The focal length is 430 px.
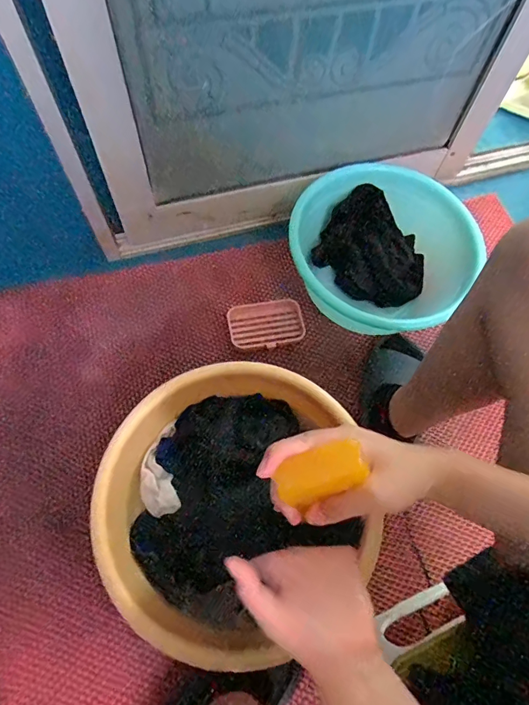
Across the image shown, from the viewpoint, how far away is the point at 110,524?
0.54 metres

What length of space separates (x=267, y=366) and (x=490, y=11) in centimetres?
58.3

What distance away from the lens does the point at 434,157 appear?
0.85 m

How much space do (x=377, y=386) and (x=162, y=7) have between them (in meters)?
0.60

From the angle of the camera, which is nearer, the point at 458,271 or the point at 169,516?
the point at 169,516

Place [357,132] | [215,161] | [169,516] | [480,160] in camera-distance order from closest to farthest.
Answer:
[169,516], [215,161], [357,132], [480,160]

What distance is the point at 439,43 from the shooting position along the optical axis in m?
0.66

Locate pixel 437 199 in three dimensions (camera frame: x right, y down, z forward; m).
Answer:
(0.298, -0.263, 0.740)

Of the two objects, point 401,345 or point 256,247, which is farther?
point 256,247

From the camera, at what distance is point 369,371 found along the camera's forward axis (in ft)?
2.47

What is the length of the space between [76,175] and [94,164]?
0.100 ft

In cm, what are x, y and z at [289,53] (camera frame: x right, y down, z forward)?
(3.5, -41.9, 60.0)

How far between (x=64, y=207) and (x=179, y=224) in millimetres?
195

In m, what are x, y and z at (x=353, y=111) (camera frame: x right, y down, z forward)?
(0.154, -0.420, 0.746)

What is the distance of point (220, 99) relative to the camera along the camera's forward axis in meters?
0.63

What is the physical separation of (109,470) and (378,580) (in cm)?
42.6

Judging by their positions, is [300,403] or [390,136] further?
[390,136]

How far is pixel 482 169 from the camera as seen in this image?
92.3cm

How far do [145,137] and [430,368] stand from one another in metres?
0.51

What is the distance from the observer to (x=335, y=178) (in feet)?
2.51

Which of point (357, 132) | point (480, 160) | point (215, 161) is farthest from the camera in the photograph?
point (480, 160)

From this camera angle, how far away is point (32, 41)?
18.64 inches

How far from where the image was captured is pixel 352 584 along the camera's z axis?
31.9 centimetres
